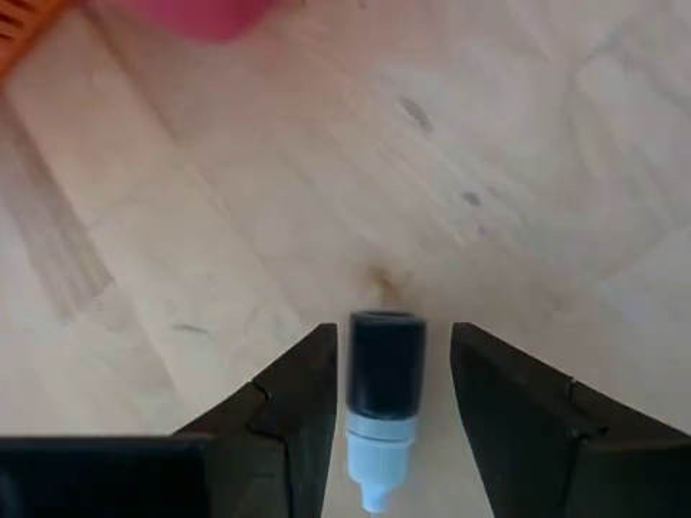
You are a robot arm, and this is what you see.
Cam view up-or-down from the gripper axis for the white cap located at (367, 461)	down
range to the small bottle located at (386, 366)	4.2 inches
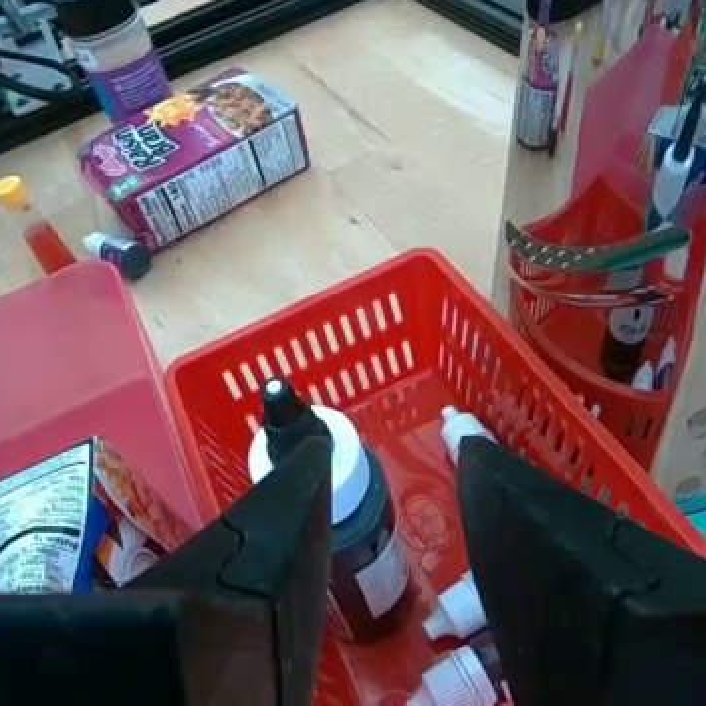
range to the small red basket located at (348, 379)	10.5 inches
